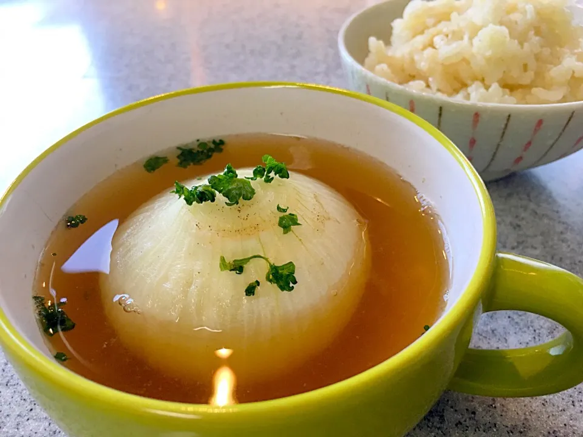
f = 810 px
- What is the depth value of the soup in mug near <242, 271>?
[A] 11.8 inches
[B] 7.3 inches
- B
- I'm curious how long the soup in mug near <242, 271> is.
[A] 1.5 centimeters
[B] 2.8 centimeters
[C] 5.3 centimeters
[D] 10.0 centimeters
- D
